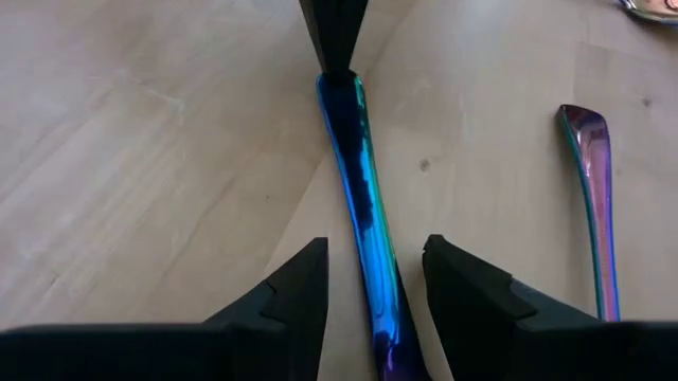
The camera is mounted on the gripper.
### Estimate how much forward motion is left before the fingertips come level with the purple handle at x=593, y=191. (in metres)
Still 0.024 metres.

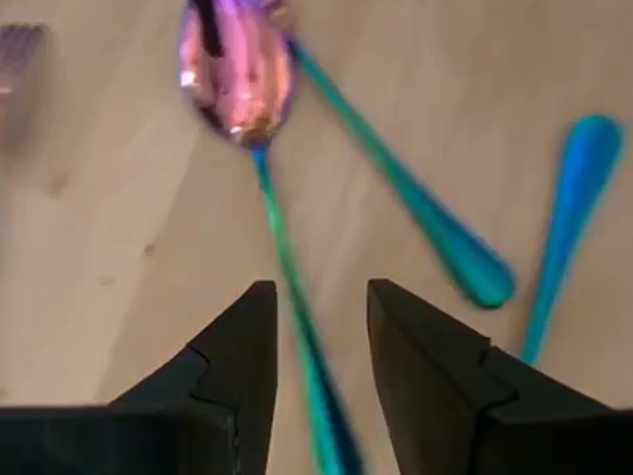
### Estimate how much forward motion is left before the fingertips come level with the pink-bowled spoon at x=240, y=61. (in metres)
Still 0.112 metres.

